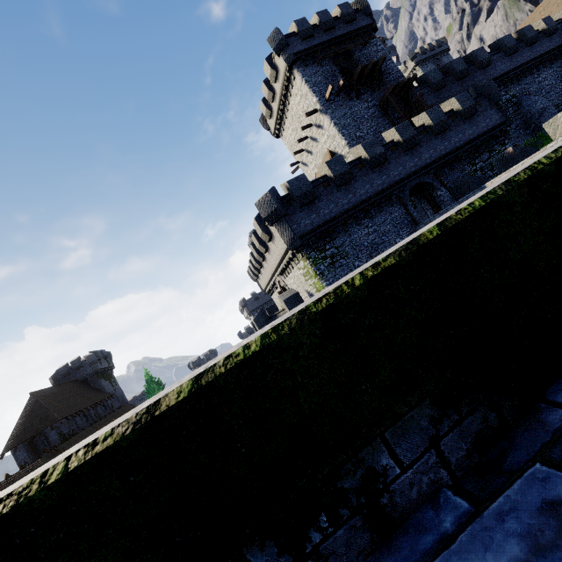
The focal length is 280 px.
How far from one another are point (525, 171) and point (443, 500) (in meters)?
1.87

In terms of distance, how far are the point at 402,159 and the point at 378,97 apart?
11439mm

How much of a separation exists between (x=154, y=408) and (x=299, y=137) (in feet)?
114

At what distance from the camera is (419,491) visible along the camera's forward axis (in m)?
1.25

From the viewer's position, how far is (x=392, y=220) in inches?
765

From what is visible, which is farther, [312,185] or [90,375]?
[90,375]

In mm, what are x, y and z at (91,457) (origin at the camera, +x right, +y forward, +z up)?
(-742, 1102, -694)

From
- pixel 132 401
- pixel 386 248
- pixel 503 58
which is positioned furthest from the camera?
pixel 132 401

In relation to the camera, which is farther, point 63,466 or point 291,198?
point 291,198

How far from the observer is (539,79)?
27953 mm

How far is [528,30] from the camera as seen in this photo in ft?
90.3

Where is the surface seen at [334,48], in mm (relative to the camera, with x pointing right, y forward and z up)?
(5025, 26578, 21968)

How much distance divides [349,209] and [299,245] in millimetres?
4283

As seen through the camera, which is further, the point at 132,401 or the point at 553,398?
the point at 132,401

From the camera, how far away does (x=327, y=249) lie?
1833 centimetres

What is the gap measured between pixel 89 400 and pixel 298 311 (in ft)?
184

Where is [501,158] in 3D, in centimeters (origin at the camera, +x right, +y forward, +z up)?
(1293, 1645, 717)

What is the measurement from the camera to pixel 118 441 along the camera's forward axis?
1125 millimetres

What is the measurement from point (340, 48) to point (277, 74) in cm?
632

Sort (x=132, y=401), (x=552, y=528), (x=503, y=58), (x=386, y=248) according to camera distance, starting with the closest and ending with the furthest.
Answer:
(x=552, y=528), (x=386, y=248), (x=503, y=58), (x=132, y=401)

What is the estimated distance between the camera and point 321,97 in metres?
26.0

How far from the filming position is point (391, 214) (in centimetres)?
1948

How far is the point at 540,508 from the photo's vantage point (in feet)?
3.27
